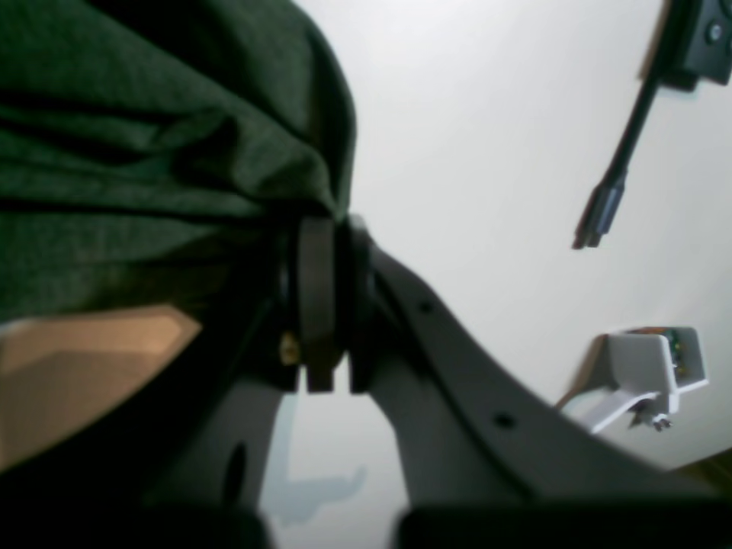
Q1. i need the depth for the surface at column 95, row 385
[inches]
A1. The camera sees the surface at column 95, row 385 at a depth of 4.4 in.

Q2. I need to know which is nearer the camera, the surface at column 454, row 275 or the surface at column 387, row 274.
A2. Out of the surface at column 454, row 275 and the surface at column 387, row 274, closest to the camera is the surface at column 387, row 274.

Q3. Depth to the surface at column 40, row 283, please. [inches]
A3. Looking through the camera, the surface at column 40, row 283 is about 3.8 in away.

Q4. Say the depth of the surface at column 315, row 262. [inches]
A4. The surface at column 315, row 262 lies at roughly 3.7 in from the camera.

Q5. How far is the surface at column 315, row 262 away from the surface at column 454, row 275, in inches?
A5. A straight line from the surface at column 315, row 262 to the surface at column 454, row 275 would be 3.7 in long.

